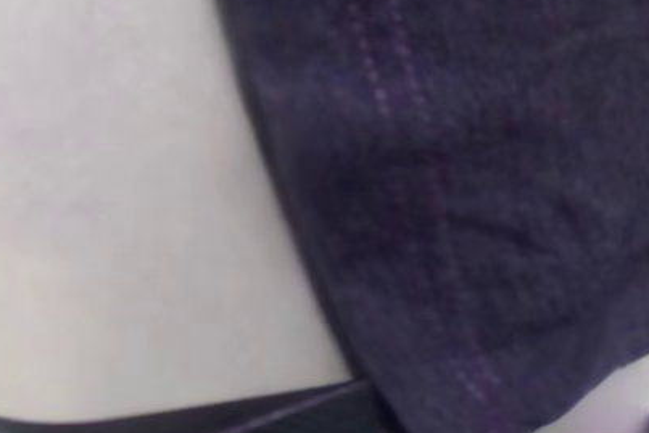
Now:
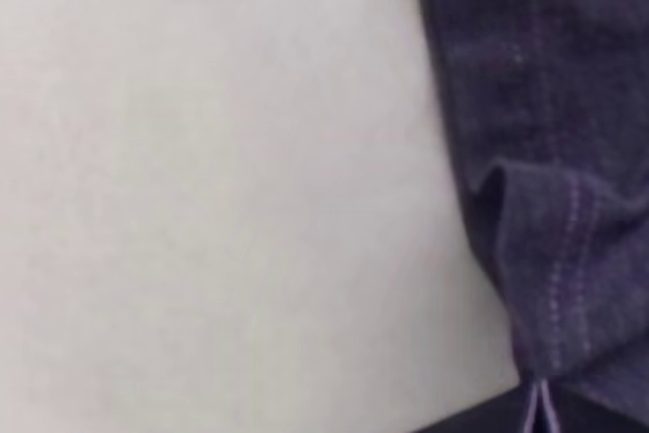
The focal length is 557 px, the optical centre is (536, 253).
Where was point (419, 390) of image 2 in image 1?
[224, 354]
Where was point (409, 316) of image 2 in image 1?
[190, 244]
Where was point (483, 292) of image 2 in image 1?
[298, 207]
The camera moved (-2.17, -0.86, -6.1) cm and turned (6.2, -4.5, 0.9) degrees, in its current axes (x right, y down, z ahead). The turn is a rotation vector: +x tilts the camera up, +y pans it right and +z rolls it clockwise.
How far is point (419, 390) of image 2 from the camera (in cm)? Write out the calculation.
Same point in image 1: (224, 354)
Lens distortion: too large to triangulate
Depth ≈ 16.7 cm
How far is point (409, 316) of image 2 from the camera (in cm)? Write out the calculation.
Same point in image 1: (190, 244)
Lens distortion: too large to triangulate
Depth ≈ 15.6 cm
